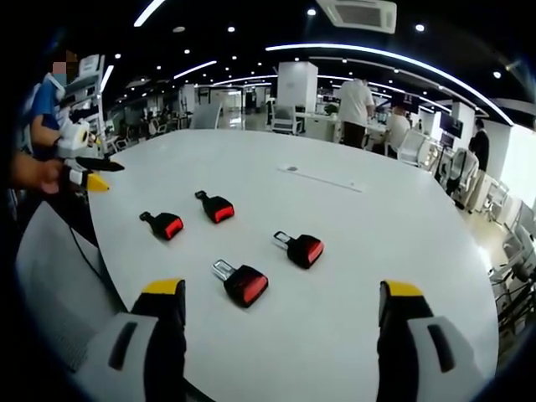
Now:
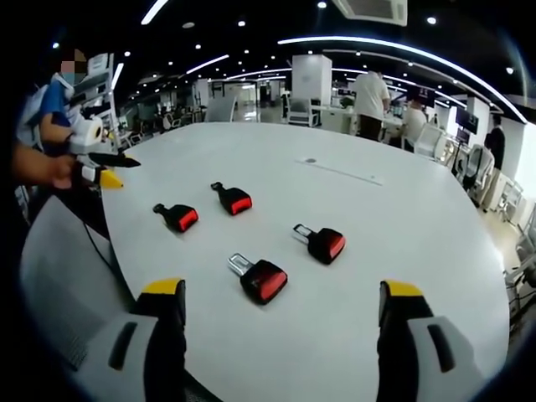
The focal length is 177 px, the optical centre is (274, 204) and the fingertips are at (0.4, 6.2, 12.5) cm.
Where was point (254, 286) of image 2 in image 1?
[237, 290]
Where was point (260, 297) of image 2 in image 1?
[243, 300]
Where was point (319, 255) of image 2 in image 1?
[298, 260]
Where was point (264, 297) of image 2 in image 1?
[246, 300]
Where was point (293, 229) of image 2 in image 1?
[273, 235]
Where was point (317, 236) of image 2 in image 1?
[296, 242]
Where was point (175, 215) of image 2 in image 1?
[161, 223]
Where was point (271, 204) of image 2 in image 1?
[254, 212]
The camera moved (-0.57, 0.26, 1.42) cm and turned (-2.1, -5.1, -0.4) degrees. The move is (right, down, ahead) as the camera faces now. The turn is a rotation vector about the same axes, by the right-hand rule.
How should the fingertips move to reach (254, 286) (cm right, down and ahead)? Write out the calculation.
Match in image 1: (237, 290)
Lens distortion: small
With the camera's turn undone = (237, 290) rotated by (2.1, 5.1, 0.4) degrees = (253, 281)
Shift in y = 281 - 286 = -5 px, too small to triangulate
Depth by eye ≈ 19.9 cm
Right of the camera ≈ -2.4 cm
Down from the camera ≈ 10.0 cm
Offset = (right, down, depth) - fingertips = (-2.4, 10.0, 19.9) - (0.4, 6.2, 12.5) = (-2.8, 3.8, 7.4) cm
Is that point where the fingertips would close? no
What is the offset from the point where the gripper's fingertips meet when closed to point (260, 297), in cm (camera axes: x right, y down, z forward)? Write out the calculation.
Match in image 1: (243, 300)
Lens distortion: too large to triangulate
Depth by eye ≈ 19.3 cm
Right of the camera ≈ -1.7 cm
Down from the camera ≈ 11.3 cm
Offset = (right, down, depth) - fingertips = (-1.7, 11.3, 19.3) - (0.4, 6.2, 12.5) = (-2.1, 5.1, 6.8) cm
Is that point where the fingertips would close? no
